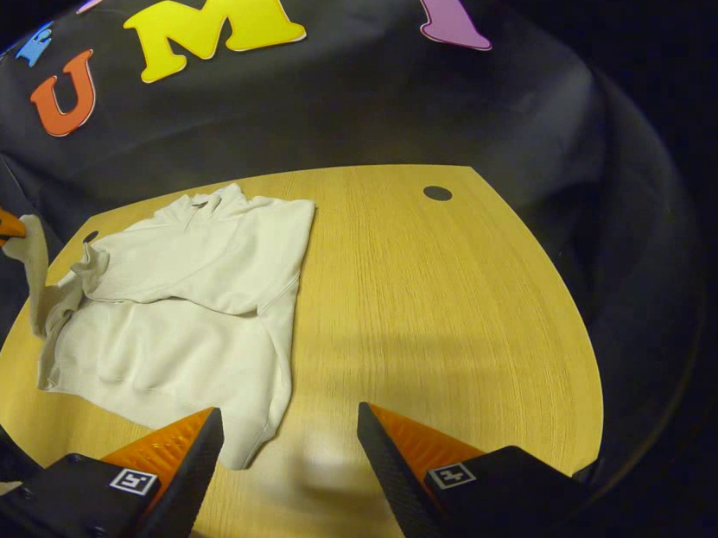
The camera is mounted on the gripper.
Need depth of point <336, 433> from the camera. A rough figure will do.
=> 21 centimetres
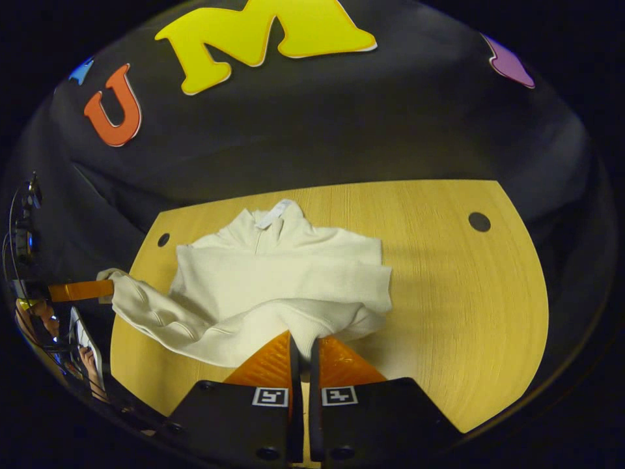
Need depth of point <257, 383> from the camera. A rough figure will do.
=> 7 centimetres
